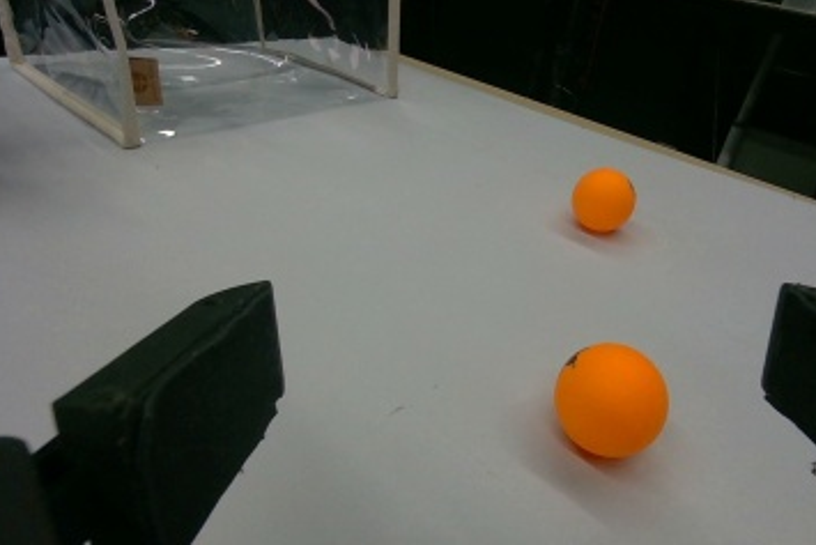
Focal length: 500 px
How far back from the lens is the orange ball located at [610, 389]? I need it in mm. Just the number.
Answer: 167
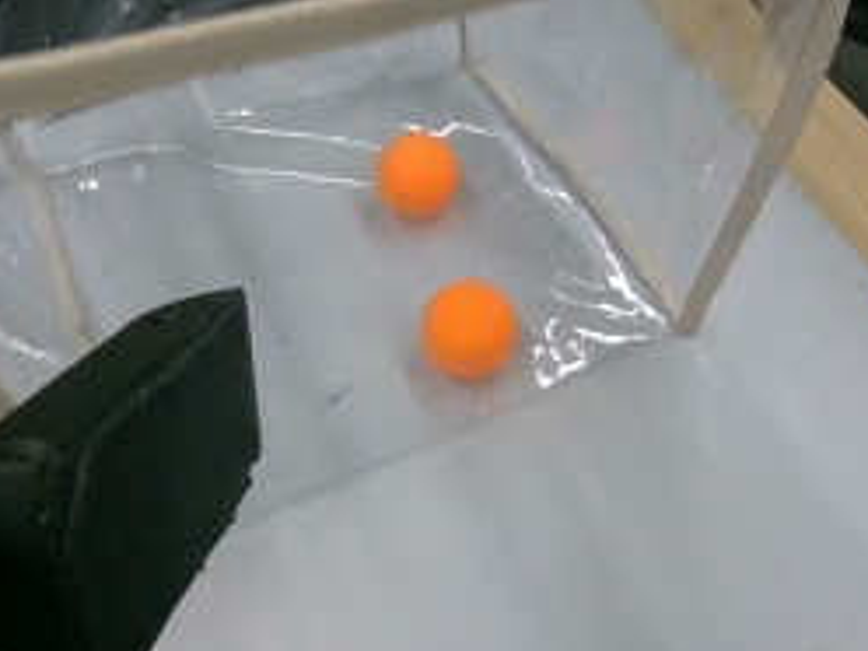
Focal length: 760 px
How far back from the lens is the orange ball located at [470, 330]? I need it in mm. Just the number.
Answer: 303
